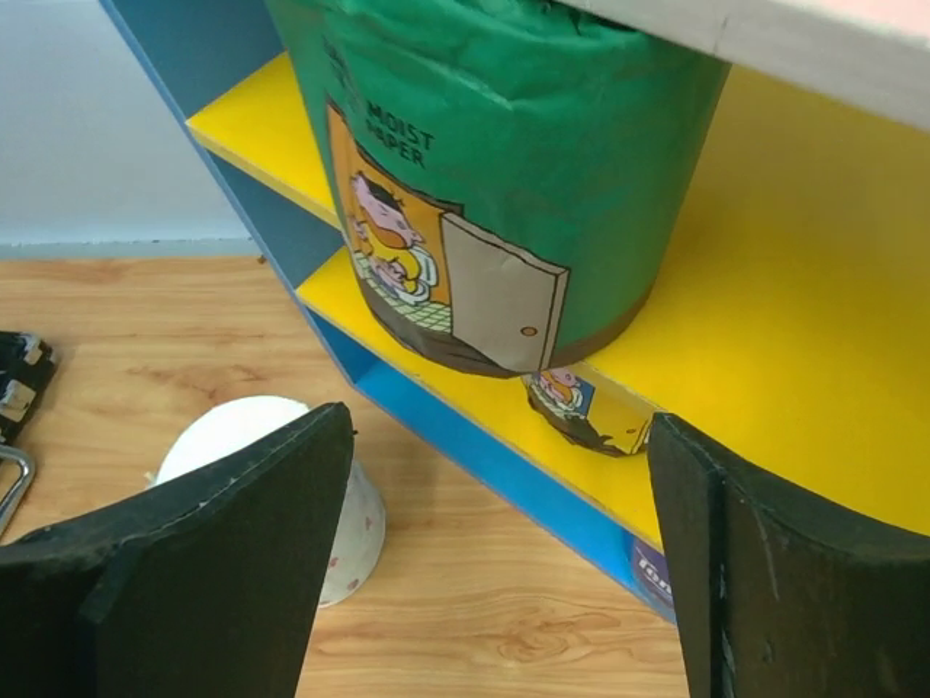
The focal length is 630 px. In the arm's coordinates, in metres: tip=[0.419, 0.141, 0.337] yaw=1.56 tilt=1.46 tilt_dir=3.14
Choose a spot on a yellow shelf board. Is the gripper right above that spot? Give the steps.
Yellow shelf board: at (603, 479)
Going straight down, the gripper lands at: (554, 633)
Offset right in the image ≈ 0.032 m
Offset up in the image ≈ 0.052 m
Image right, in the arm's axes = (cos(yaw), sin(yaw)) = (cos(1.56), sin(1.56)) = (0.011, 1.000)
Image up, in the arm's axes = (-sin(yaw), cos(yaw)) = (-1.000, 0.011)
Move = offset right × image right + offset up × image up = 0.032 × (0.011, 1.000) + 0.052 × (-1.000, 0.011) = (-0.052, 0.033) m
Goal = tip + move = (0.419, 0.141) + (-0.052, 0.033) = (0.367, 0.174) m
Length of the move = √((-0.052)² + 0.033²) = 0.062 m
Lined up (within 0.02 m)? 0.062 ≥ 0.02, so no
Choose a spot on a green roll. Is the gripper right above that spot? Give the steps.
Green roll: at (509, 115)
Going straight down, the gripper lands at: (554, 633)
Offset right in the image ≈ 0.009 m (measured parallel to the ground, though from here the point appears left of the landing spot)
Offset up in the image ≈ 0.032 m
Image right, in the arm's axes = (cos(yaw), sin(yaw)) = (cos(1.56), sin(1.56)) = (0.011, 1.000)
Image up, in the arm's axes = (-sin(yaw), cos(yaw)) = (-1.000, 0.011)
Move = offset right × image right + offset up × image up = 0.009 × (0.011, 1.000) + 0.032 × (-1.000, 0.011) = (-0.032, 0.009) m
Goal = tip + move = (0.419, 0.141) + (-0.032, 0.009) = (0.387, 0.150) m
Length of the move = √((-0.032)² + 0.009²) = 0.033 m
Lined up (within 0.02 m)? 0.033 ≥ 0.02, so no
